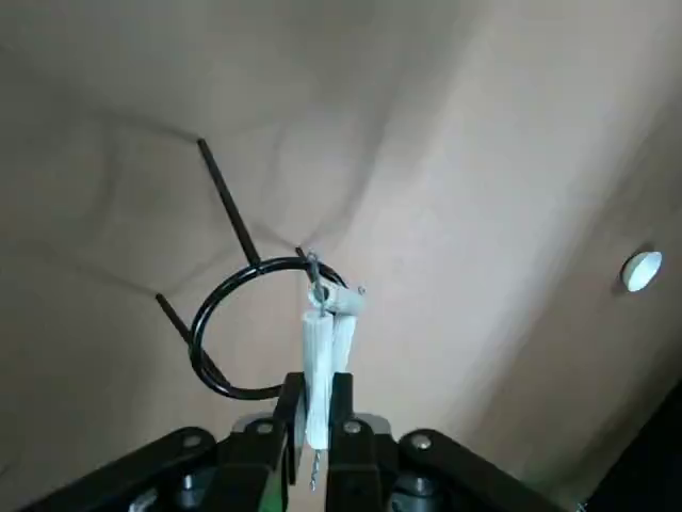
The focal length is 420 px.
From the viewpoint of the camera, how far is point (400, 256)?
38.7 cm

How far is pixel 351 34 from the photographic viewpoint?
271 mm

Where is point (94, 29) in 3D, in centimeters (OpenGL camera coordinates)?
(-12.8, 12.0, -21.1)

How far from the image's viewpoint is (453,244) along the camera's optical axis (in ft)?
1.357

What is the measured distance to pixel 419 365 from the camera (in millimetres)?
484

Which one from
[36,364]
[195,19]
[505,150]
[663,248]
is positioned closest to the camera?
[195,19]

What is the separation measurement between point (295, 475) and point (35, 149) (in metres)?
0.221

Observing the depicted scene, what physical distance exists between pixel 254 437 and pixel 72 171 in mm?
210

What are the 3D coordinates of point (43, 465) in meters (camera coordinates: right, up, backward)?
(-0.232, -0.157, -0.317)

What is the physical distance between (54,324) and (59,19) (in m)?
0.182

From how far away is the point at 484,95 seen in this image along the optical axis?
344 mm

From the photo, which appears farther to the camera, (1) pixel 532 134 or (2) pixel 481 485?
(1) pixel 532 134

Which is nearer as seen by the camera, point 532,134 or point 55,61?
point 55,61

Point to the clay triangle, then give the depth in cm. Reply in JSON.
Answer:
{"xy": [320, 339], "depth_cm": 14.0}

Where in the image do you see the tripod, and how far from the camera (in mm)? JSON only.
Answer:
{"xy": [249, 324], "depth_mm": 345}

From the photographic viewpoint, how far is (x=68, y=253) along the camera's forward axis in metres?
0.255

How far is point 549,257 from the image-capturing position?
0.504m

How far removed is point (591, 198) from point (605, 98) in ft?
0.391

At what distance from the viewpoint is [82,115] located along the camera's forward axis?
0.740 ft
